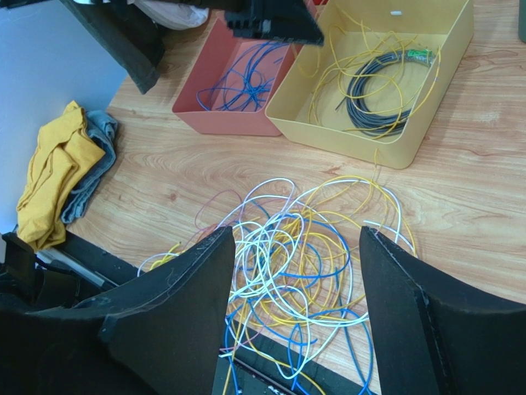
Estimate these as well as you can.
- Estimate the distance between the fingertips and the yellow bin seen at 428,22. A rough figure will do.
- 40 centimeters
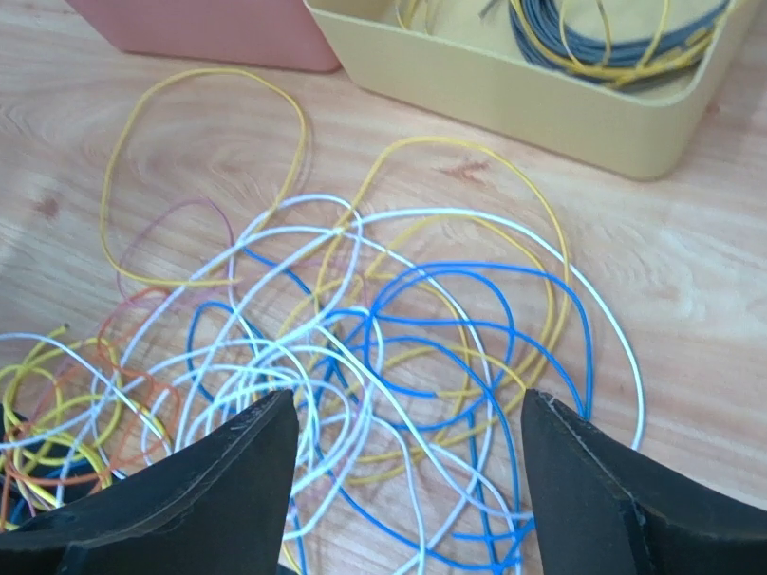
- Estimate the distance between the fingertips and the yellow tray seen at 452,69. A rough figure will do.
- 18 centimeters
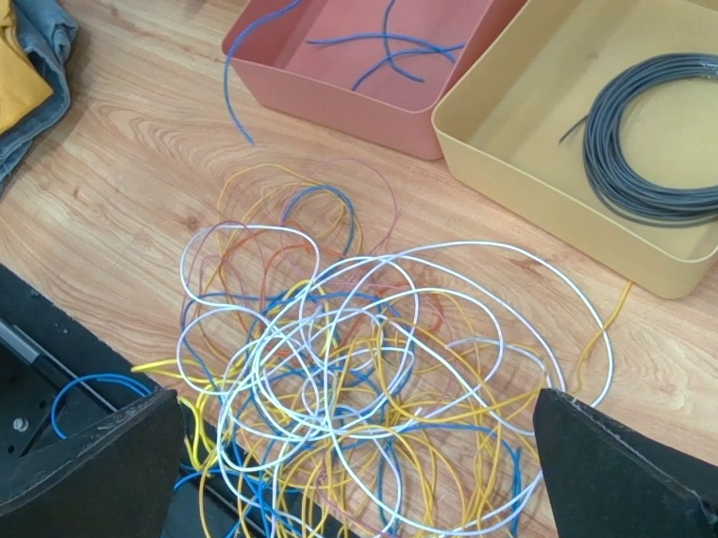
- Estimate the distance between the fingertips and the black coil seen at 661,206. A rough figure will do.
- 30 centimeters
